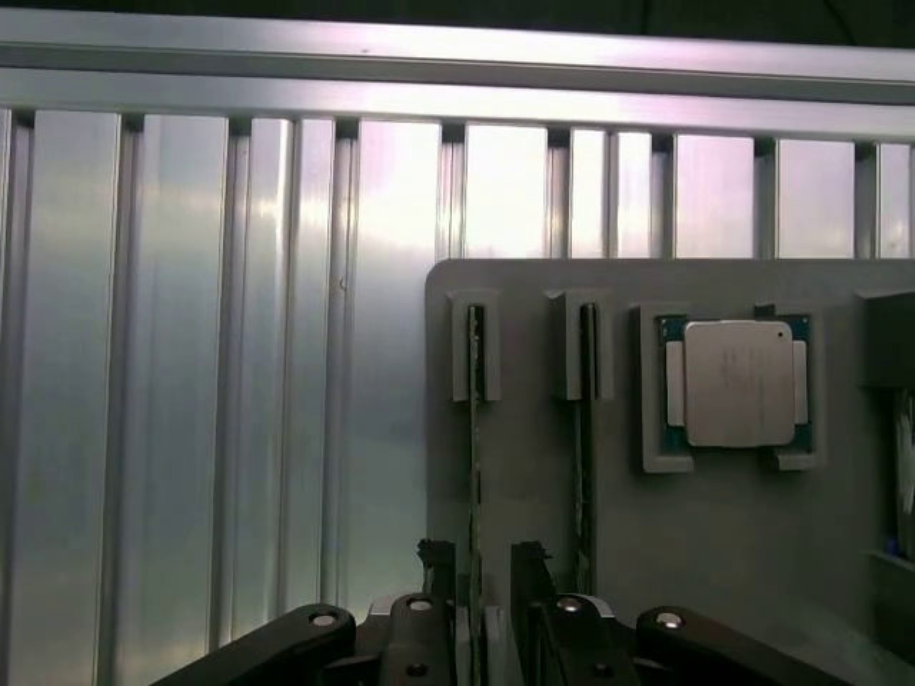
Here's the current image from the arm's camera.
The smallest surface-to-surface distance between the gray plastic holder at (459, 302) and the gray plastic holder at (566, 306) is 2 centimetres.
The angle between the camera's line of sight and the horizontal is 87°.
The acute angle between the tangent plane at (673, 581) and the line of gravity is 89°.
